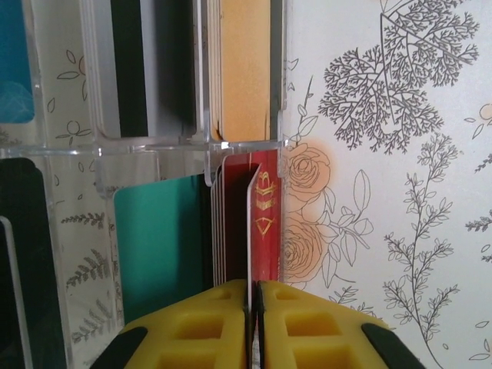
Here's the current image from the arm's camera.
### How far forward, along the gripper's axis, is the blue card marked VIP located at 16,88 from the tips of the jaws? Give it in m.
about 0.011 m

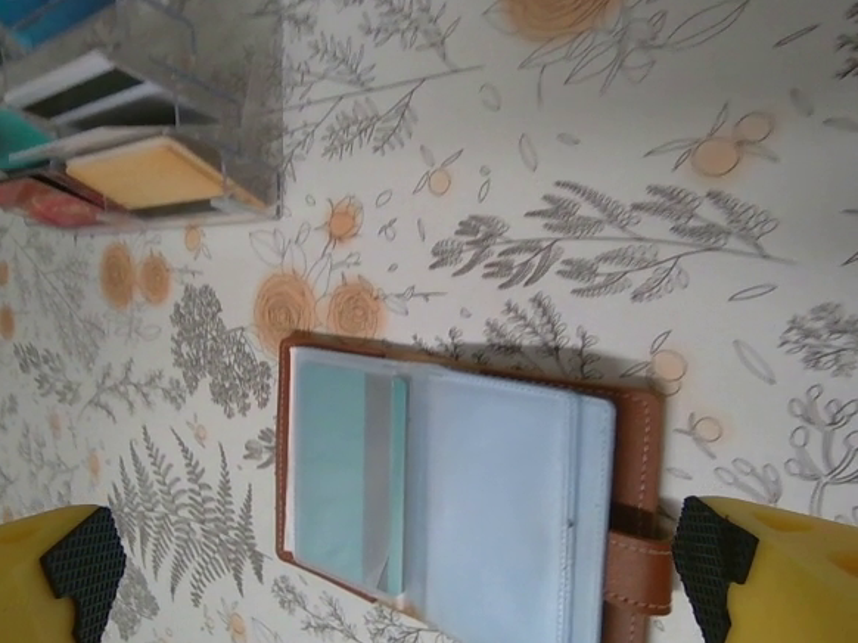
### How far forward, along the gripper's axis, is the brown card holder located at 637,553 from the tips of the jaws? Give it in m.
about 0.048 m

